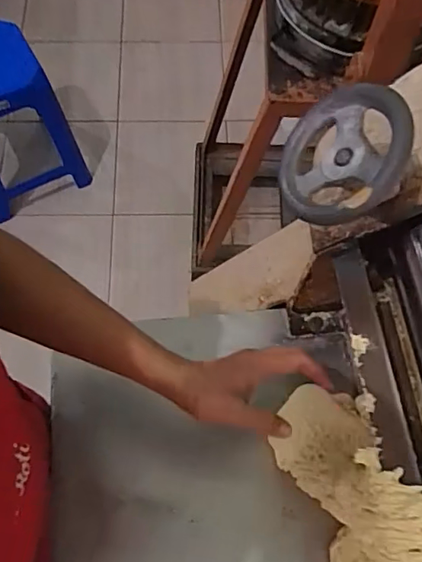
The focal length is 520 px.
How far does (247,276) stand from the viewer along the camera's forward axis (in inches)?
34.16

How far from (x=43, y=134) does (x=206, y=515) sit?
1.690m

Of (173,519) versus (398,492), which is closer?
(398,492)

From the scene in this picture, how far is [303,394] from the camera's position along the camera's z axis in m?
0.733

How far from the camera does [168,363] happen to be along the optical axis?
52.9cm

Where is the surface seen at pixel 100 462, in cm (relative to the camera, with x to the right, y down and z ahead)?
(-17.2, 28.4, 79.6)

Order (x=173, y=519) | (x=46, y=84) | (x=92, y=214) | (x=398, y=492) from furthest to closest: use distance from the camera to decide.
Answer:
(x=92, y=214), (x=46, y=84), (x=173, y=519), (x=398, y=492)

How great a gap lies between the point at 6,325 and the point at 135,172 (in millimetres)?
1444

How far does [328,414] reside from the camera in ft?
2.298

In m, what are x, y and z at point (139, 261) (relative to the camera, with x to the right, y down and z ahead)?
(-0.243, -0.064, 1.753)

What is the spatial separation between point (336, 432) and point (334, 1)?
0.702m

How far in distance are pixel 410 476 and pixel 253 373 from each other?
170mm

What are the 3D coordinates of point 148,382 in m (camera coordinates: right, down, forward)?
(-0.064, 0.106, 0.531)

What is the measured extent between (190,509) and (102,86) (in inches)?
67.47

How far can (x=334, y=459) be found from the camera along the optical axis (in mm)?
640

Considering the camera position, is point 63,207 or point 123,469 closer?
point 123,469

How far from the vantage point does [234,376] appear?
1.749 feet

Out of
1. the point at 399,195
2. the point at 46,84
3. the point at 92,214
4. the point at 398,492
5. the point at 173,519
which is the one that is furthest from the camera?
the point at 92,214

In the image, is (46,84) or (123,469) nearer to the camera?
(123,469)

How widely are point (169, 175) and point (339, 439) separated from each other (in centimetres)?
137.0

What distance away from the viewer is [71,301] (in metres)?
0.513

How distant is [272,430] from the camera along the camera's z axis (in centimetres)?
52.5

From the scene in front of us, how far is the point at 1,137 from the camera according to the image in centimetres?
198.8
